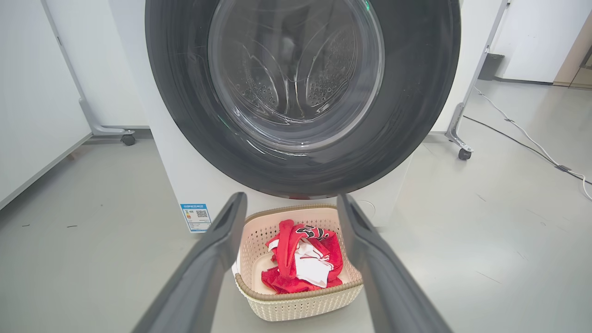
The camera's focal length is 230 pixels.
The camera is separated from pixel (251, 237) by twenty inches.
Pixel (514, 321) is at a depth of twenty-one inches.
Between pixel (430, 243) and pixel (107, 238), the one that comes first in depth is pixel (107, 238).
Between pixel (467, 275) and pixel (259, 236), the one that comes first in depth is pixel (259, 236).
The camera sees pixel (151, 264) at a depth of twenty inches.
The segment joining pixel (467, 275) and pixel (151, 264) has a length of thirty-three inches.
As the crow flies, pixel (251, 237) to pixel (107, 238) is fourteen inches.
